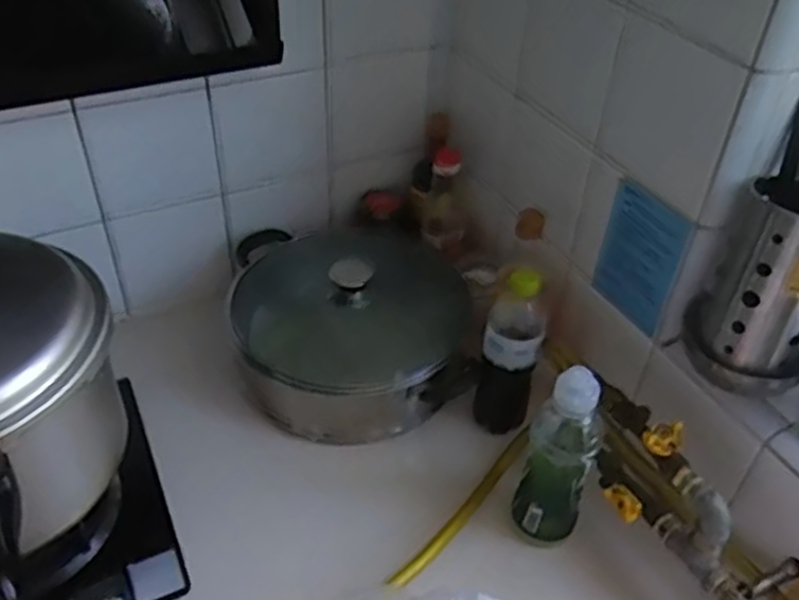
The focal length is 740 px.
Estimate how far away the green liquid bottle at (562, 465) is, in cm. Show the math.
Endpoints: (581, 365), (540, 542)
Actual size: about 18.3 cm
Apparent size = sqrt((581 - 540)^2 + (542 - 365)^2) = 182 px
Distance = focal length * actual size / apparent size = 740 * 18.3 / 182 = 74.4 cm
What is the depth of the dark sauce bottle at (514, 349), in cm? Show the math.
Endpoints: (530, 266), (491, 433)
Actual size: about 19.7 cm
Apparent size = sqrt((530 - 491)^2 + (433 - 266)^2) = 171 px
Distance = focal length * actual size / apparent size = 740 * 19.7 / 171 = 85.3 cm
